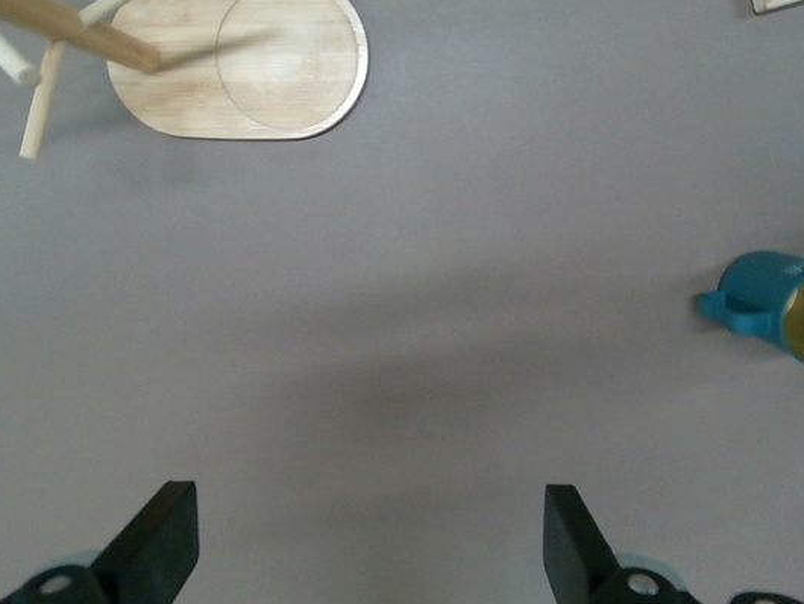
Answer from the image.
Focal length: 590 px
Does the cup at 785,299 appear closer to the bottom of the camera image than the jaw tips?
no
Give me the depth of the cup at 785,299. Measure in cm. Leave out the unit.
44.0
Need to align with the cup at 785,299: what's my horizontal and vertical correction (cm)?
right 29.3, then up 1.7
